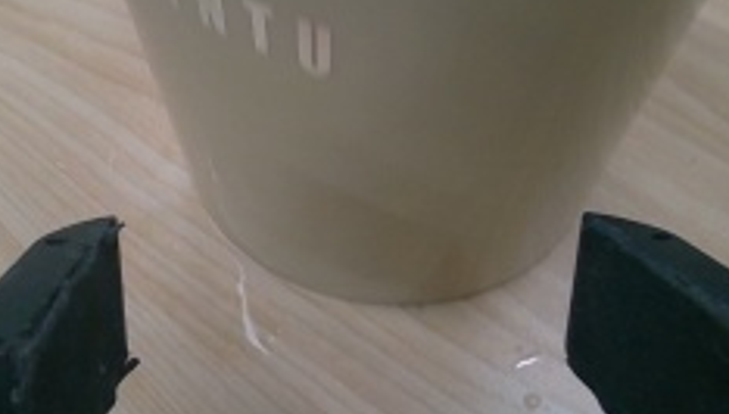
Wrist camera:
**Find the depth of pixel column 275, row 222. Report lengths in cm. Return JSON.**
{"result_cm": 17.9}

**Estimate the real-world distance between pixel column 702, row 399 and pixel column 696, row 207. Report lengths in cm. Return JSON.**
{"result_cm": 16.2}

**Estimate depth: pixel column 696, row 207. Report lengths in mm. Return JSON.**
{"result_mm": 224}

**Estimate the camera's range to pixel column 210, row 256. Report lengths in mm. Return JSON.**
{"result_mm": 203}

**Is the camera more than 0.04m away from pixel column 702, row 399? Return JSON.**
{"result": true}

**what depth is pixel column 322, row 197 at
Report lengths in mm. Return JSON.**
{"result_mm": 160}

